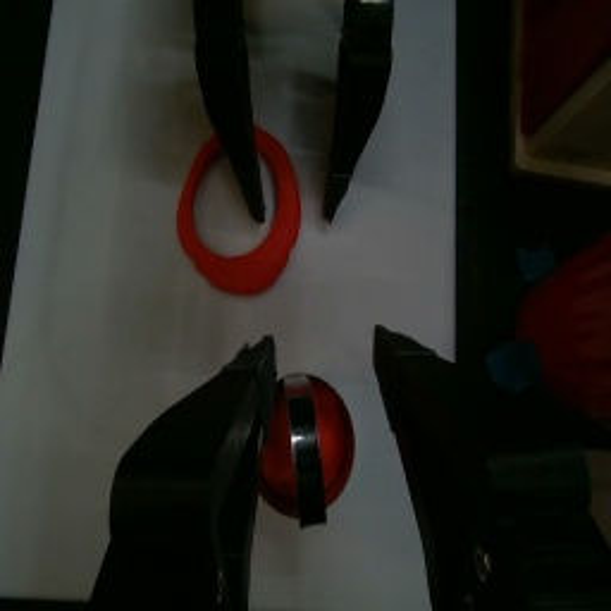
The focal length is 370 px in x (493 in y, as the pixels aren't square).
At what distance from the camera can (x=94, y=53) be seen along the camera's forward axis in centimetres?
22.8

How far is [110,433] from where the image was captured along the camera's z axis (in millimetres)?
203

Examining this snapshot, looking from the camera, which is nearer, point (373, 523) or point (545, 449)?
point (545, 449)

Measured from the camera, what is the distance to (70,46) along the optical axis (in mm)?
228

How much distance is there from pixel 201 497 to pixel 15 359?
7.62 inches

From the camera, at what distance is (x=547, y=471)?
0.070 metres

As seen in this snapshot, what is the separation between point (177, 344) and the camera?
8.30 inches

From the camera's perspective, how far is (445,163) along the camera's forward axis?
0.775 ft

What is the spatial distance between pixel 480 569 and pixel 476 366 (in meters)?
0.162

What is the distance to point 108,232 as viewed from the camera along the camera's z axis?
0.708ft

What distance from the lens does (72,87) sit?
0.738ft

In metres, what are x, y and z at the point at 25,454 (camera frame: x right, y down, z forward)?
(-0.149, 0.060, 0.198)

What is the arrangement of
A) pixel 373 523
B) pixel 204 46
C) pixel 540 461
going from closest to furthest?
pixel 540 461 → pixel 204 46 → pixel 373 523

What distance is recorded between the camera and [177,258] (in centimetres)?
21.7

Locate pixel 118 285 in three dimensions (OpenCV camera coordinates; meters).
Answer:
(-0.106, -0.009, 0.213)

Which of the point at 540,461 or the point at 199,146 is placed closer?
the point at 540,461

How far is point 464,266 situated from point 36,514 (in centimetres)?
26.2

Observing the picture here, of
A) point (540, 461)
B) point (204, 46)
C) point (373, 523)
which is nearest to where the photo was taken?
point (540, 461)

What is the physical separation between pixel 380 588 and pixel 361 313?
0.374 ft

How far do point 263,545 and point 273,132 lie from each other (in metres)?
0.180

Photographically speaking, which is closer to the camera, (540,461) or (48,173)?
(540,461)

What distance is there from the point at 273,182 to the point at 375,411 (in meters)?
0.118

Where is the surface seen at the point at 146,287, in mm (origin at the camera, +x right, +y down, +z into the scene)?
(-90, -8, 214)
